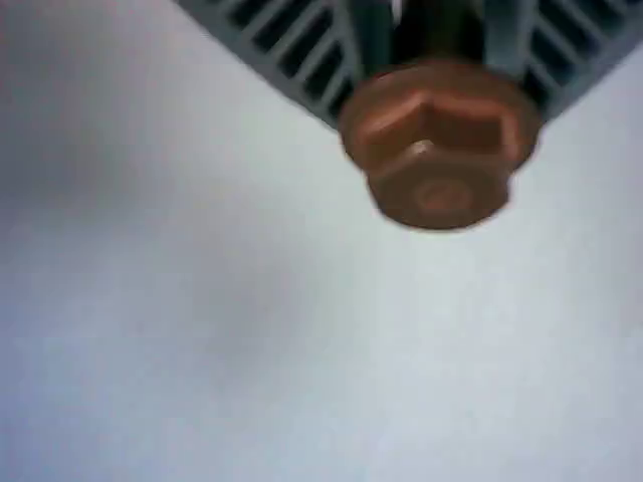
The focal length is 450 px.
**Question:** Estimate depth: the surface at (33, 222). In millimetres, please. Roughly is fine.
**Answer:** roughly 335 mm

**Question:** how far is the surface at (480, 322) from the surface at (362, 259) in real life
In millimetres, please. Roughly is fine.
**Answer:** roughly 89 mm

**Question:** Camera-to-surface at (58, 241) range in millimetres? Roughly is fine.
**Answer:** roughly 333 mm

